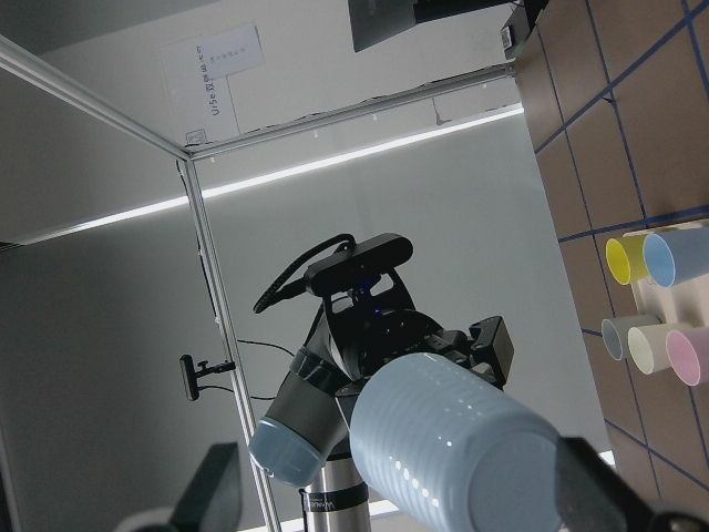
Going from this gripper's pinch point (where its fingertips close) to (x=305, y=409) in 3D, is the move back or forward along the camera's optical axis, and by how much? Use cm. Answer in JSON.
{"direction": "forward", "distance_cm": 36.6}

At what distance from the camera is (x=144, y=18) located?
8.956 ft

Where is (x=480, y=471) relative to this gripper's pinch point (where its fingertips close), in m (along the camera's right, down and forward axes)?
(0.028, 0.009, 0.007)

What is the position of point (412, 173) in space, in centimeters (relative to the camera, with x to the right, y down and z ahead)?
(27.4, -45.5, 253.2)

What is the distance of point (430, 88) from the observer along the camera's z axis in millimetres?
1377

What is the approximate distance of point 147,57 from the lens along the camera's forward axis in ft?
8.941

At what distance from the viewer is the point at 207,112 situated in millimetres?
2699

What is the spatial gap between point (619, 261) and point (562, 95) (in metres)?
0.446

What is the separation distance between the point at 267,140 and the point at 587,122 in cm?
82.3

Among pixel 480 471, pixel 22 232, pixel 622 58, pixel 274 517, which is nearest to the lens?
pixel 480 471

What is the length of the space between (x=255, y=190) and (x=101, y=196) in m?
0.814

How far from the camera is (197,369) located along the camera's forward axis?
1410mm

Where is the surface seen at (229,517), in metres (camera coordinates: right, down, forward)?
(-0.033, 0.065, 0.134)

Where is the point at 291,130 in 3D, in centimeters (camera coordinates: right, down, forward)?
(-17.9, -37.4, 142.0)

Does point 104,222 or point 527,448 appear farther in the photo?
point 104,222

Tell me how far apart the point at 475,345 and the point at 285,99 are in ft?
8.283

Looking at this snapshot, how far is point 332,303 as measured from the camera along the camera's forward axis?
49.1 centimetres

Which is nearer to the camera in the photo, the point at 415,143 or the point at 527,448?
the point at 527,448

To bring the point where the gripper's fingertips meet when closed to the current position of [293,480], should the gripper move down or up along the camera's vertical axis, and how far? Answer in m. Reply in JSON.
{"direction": "down", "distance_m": 0.161}

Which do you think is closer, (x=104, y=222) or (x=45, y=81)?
(x=45, y=81)

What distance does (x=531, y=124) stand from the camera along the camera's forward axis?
1.329 metres

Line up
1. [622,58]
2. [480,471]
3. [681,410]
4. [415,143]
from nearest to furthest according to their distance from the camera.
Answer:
[480,471] < [622,58] < [681,410] < [415,143]

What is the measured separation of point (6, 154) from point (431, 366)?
3192mm

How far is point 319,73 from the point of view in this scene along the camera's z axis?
2.652 meters

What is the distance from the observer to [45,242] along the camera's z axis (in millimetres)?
2692

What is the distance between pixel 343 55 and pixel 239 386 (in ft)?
6.199

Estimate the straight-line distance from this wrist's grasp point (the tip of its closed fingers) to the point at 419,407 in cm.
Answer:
4.5
